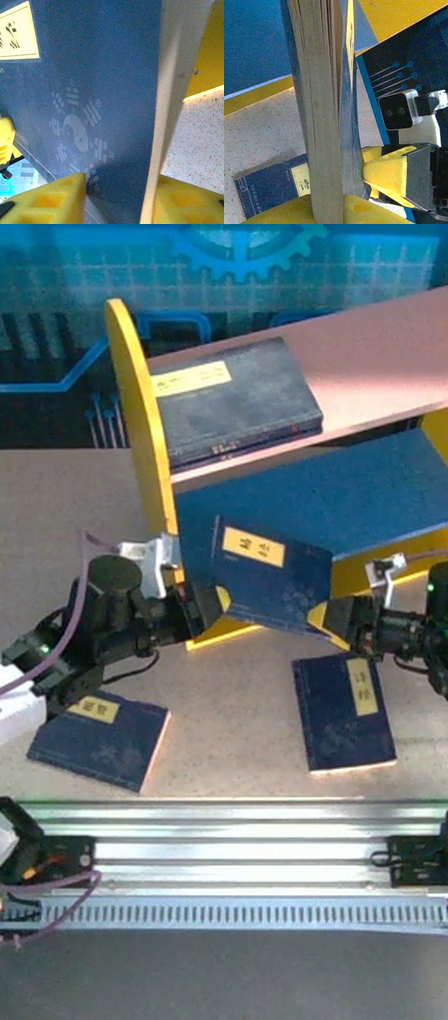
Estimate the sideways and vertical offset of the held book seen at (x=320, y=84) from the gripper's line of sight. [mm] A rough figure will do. 3 to the left and 53 up
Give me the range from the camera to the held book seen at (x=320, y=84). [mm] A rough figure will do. 63
